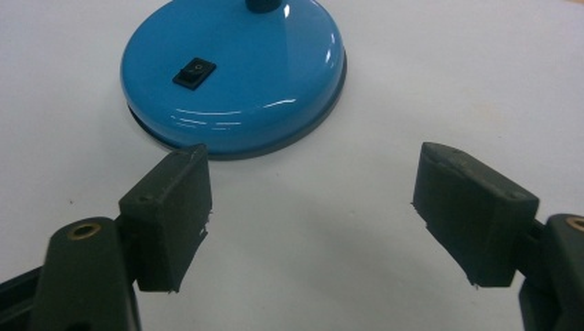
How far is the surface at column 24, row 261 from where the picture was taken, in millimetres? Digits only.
142

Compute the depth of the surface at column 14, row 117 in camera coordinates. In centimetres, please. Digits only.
19

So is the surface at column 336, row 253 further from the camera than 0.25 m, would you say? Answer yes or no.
no

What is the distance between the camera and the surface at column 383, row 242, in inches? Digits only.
6

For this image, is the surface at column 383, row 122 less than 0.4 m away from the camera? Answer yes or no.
yes

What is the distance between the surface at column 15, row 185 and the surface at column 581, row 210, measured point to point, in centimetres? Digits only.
29

